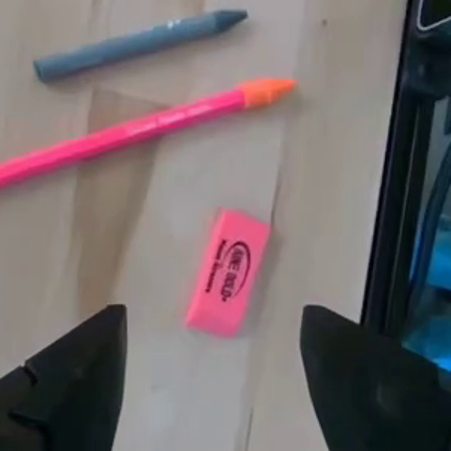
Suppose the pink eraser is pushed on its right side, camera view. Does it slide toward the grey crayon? yes
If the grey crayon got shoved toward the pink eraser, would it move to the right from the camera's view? yes
